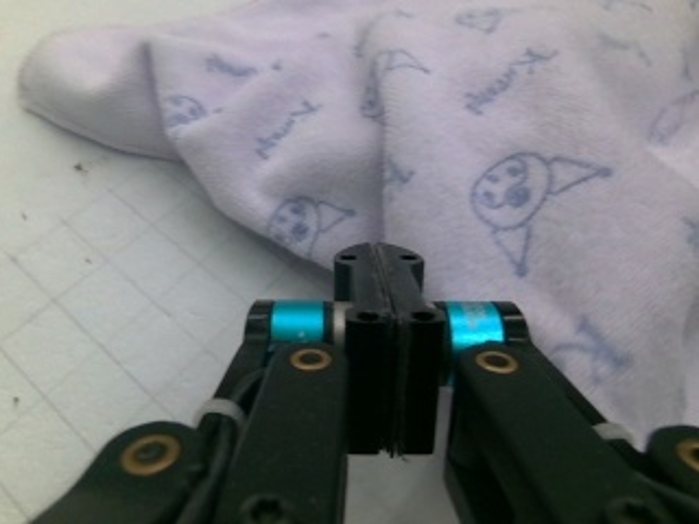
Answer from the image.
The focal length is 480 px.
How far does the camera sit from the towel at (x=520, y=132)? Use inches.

The depth is 5.4 inches.

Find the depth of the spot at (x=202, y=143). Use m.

It's roughly 0.154 meters from the lens.

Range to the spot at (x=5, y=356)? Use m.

About 0.133 meters.

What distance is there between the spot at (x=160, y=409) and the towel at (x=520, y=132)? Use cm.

Just about 12.9 centimeters.

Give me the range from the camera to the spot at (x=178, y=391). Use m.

It's about 0.134 meters away.

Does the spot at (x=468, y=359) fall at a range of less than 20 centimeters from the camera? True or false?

True.

